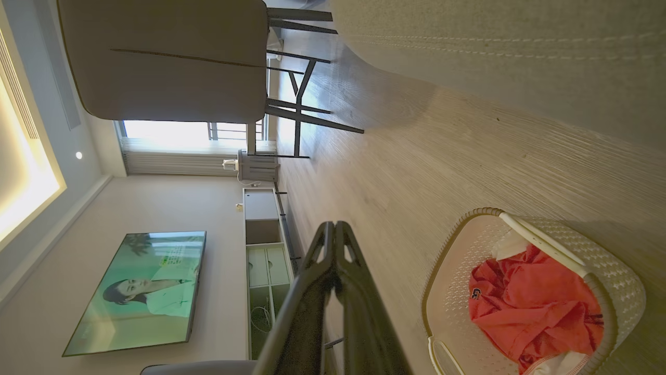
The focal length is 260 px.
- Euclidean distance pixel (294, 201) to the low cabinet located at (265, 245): 0.7 m
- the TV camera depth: 2.0 m
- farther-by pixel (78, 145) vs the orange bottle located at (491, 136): no orange bottle visible
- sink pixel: not in view
